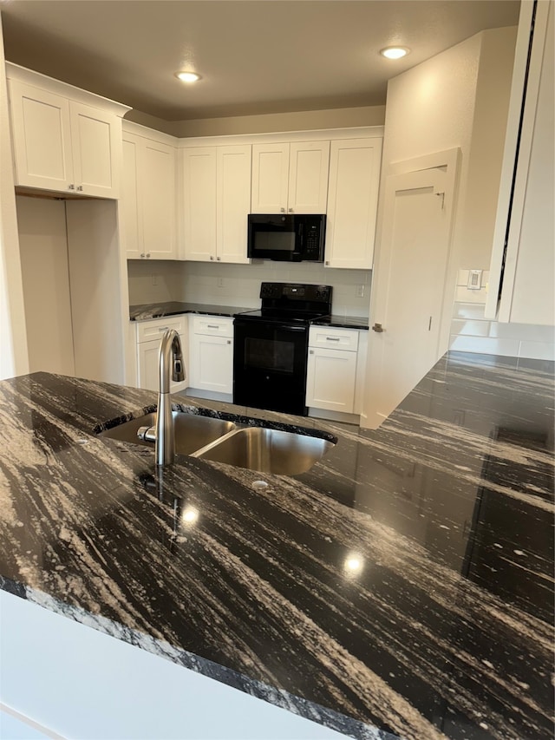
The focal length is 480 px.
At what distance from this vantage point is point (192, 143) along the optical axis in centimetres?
431

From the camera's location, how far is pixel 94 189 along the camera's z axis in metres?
3.30

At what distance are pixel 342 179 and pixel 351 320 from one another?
1145 mm

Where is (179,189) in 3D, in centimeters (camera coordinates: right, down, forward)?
(-91, -167, 445)

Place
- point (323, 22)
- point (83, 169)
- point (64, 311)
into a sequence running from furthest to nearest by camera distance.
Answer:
point (64, 311) > point (83, 169) > point (323, 22)

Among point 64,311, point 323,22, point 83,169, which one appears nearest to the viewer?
point 323,22

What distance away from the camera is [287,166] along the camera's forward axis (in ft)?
13.2

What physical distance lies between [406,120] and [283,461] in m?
2.68

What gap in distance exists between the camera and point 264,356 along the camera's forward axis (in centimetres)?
409

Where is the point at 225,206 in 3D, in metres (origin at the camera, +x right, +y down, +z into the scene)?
(-0.47, -1.46, 4.32)

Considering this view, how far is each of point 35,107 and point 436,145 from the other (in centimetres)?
239

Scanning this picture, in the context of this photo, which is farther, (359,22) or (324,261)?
(324,261)

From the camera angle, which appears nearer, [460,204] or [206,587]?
[206,587]

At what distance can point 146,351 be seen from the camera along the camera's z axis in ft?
12.8

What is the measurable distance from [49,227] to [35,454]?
2.86m

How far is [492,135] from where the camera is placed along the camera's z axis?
8.56ft

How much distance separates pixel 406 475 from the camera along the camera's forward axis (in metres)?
1.13

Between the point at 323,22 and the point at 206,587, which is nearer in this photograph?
the point at 206,587

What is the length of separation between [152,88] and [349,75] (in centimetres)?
154

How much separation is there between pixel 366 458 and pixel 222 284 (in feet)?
12.7

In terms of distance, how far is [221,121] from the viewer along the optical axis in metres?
4.51

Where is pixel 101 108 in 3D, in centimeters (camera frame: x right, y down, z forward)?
(-121, -178, 329)

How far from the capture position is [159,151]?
164 inches
